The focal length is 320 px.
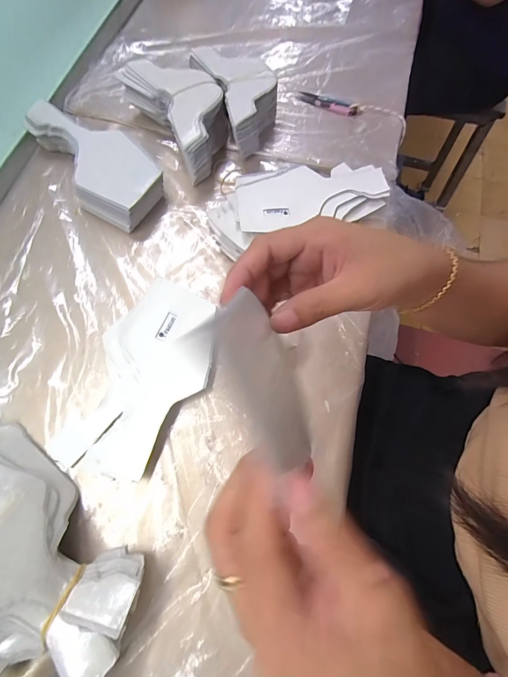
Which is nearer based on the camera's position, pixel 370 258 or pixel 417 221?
pixel 370 258

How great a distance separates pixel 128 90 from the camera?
459 mm

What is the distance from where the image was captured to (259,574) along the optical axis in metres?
0.11

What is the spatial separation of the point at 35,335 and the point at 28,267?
97mm

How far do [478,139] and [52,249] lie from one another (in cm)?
108.9

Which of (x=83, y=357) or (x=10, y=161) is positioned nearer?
(x=83, y=357)

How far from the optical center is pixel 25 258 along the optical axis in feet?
1.36

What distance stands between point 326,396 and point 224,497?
24.4 centimetres

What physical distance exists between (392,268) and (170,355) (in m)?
0.26

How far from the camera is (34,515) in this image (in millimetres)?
283

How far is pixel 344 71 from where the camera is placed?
21.71 inches

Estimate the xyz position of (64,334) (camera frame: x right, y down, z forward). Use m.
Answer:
(-0.228, -0.005, 0.385)

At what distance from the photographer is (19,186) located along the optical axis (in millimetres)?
455

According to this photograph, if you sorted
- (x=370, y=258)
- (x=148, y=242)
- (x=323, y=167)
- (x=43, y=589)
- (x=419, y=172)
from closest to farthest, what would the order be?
1. (x=370, y=258)
2. (x=43, y=589)
3. (x=148, y=242)
4. (x=323, y=167)
5. (x=419, y=172)

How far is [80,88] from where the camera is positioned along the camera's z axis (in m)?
0.52

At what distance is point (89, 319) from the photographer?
1.288ft

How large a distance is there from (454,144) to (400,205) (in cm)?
101.4

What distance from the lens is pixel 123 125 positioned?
0.49 m

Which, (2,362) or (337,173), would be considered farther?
(337,173)

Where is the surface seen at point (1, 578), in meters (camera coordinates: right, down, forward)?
(-0.197, 0.187, 0.249)

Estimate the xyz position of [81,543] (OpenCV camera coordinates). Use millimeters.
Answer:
(-168, 200, 311)

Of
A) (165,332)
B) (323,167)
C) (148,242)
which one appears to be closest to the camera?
(165,332)

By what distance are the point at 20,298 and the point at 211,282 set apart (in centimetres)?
23.8
